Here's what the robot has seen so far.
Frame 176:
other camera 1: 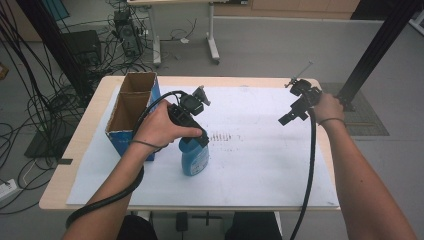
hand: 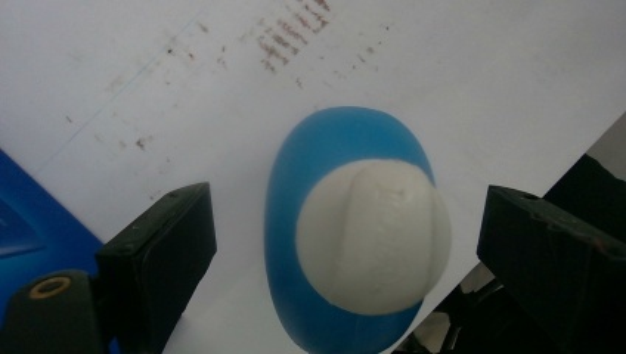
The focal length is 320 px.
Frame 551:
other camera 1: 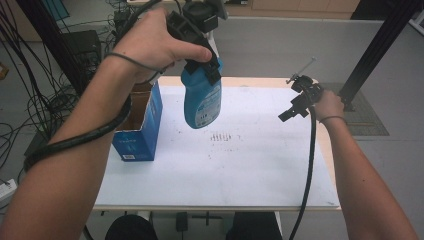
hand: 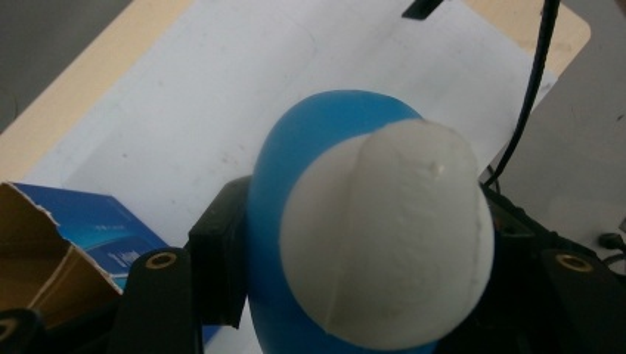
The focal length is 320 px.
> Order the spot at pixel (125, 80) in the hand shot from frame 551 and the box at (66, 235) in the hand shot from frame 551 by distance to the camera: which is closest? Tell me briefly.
the box at (66, 235) in the hand shot from frame 551
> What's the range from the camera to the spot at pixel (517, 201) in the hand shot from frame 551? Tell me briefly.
Somewhere near 110.6 centimeters.
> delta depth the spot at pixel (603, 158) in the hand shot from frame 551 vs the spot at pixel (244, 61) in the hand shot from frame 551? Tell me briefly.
Roughly 62.6 centimeters.
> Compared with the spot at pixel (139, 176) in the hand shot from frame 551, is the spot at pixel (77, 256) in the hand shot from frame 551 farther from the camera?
nope
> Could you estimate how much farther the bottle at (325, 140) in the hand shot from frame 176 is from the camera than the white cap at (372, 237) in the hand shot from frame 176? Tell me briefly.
2.9 centimeters farther.
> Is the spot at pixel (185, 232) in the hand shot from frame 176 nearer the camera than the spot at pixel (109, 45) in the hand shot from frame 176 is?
yep
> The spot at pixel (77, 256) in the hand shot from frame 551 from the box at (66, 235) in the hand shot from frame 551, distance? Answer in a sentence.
It comes to 2.7 centimeters.
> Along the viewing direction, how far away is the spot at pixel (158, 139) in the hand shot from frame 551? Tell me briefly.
Roughly 47.4 centimeters from the viewpoint.
